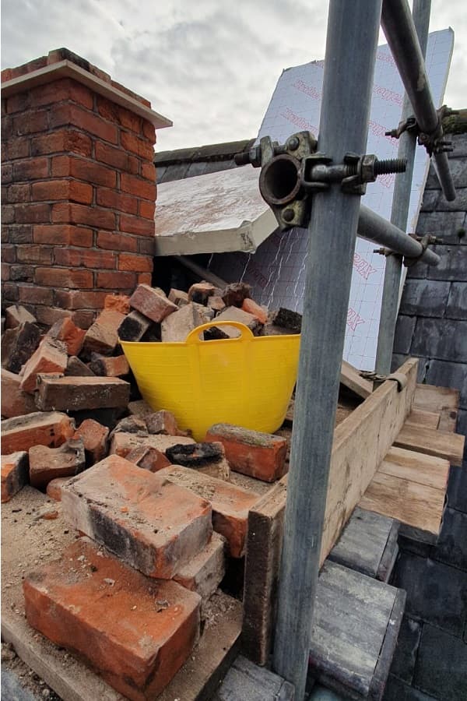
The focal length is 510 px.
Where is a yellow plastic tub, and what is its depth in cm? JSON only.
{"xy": [218, 378], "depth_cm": 117.2}
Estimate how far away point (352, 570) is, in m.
0.896
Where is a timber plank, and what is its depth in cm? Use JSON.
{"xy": [405, 501], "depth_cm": 107.5}
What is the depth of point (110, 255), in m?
1.666
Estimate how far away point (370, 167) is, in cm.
59.1
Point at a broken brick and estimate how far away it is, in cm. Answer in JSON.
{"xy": [138, 517], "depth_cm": 74.4}
